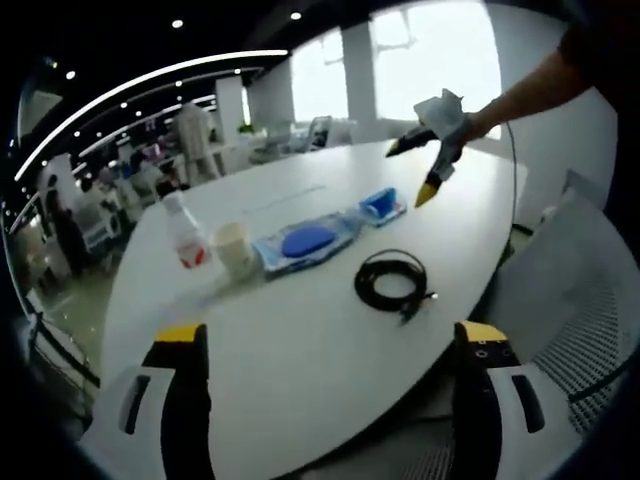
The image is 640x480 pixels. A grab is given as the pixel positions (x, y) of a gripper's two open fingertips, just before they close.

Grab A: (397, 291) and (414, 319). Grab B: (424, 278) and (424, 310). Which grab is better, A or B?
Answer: A

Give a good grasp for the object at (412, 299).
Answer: [[407, 285], [432, 288]]

